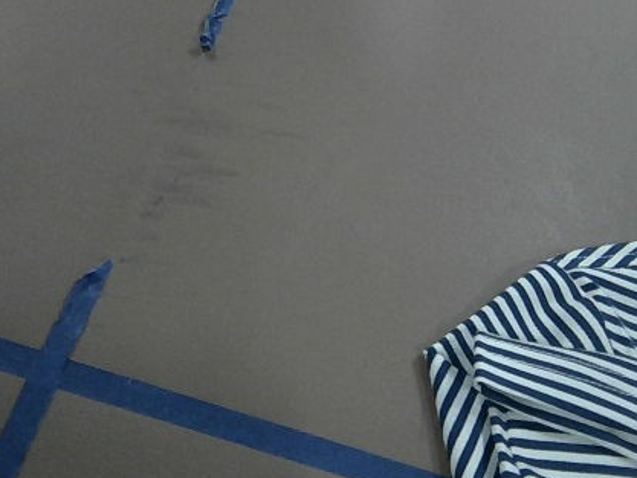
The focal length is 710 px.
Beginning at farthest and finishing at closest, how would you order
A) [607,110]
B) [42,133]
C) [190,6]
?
1. [607,110]
2. [190,6]
3. [42,133]

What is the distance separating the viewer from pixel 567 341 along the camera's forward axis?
263mm

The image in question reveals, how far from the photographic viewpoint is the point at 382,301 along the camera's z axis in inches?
10.33

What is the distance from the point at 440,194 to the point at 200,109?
0.341ft

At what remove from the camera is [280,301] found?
10.00 inches

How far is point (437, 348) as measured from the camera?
255mm

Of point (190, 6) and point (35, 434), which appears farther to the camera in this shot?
point (190, 6)

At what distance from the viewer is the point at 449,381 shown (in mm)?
247

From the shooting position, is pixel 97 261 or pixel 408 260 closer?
pixel 97 261

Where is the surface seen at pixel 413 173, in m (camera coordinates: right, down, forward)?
(0.039, -0.027, 0.295)

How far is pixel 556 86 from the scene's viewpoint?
0.338 meters

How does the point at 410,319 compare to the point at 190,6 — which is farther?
the point at 190,6

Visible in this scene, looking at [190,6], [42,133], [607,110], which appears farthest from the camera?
[607,110]

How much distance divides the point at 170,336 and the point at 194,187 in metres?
0.061

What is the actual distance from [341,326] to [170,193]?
8.1 cm

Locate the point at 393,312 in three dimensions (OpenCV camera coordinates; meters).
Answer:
(0.027, 0.027, 0.261)

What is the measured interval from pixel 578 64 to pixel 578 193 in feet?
0.254

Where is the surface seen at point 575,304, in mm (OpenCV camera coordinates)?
(96, 25, 269)

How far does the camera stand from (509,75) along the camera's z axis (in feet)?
1.098

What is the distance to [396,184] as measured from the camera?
29.0 centimetres

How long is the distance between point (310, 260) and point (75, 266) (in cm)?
8.4

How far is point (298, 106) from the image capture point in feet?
0.984

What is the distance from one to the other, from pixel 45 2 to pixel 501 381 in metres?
0.240
